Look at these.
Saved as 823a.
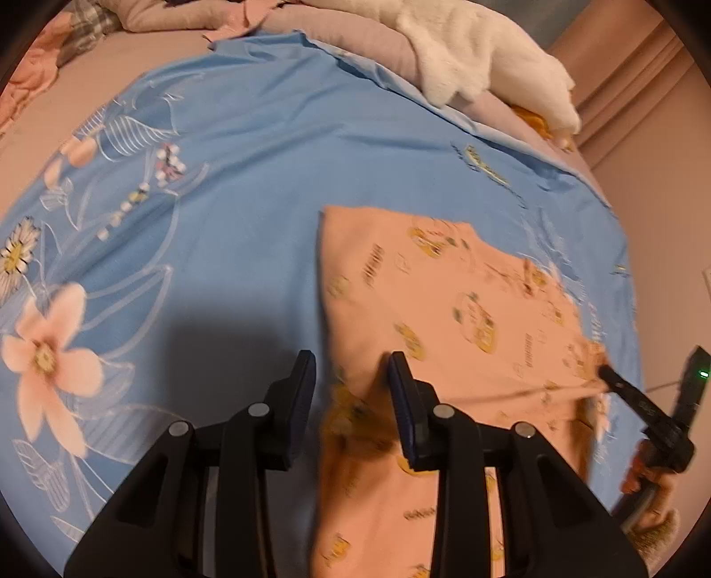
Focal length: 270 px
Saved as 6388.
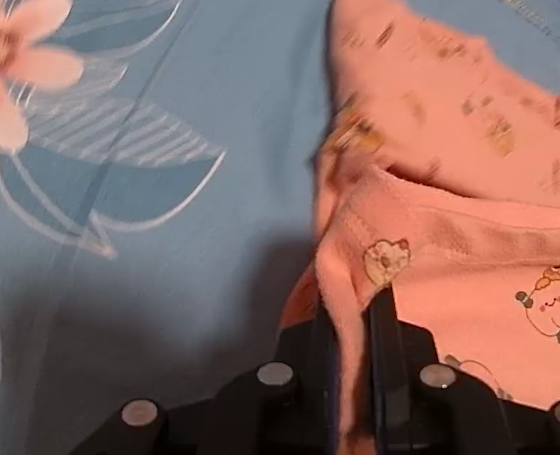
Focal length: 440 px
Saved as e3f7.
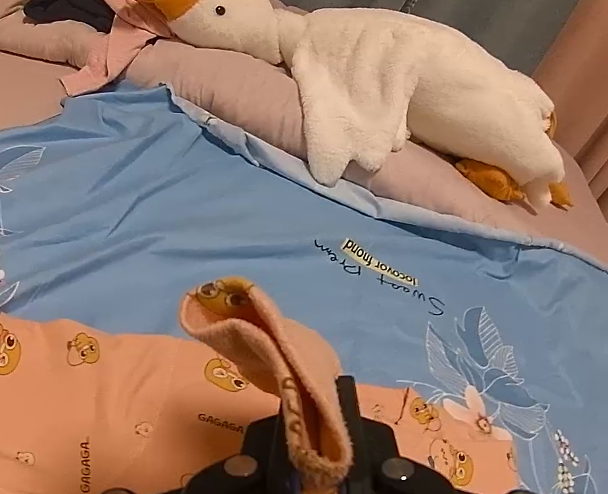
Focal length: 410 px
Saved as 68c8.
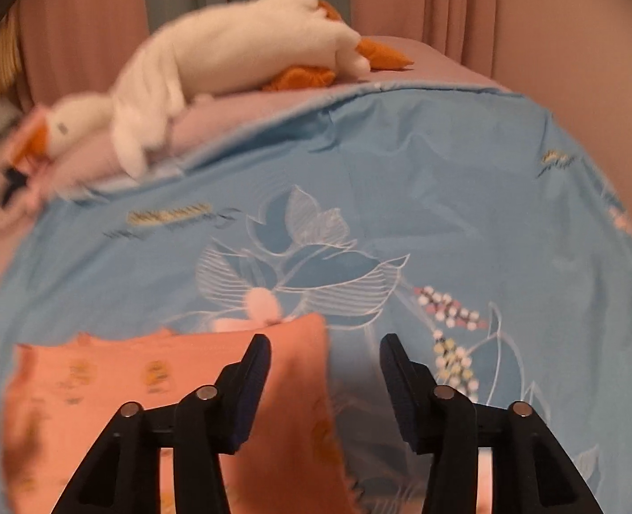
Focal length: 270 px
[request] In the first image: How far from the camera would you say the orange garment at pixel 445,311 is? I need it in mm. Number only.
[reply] 185
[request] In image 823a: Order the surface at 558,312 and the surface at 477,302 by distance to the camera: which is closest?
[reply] surface at 477,302
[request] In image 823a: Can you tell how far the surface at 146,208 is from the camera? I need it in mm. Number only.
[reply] 133
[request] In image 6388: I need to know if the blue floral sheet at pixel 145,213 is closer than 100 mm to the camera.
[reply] No
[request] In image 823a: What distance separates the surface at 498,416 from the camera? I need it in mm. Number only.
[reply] 171
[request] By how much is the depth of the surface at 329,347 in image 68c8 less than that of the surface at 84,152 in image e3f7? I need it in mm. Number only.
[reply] 202
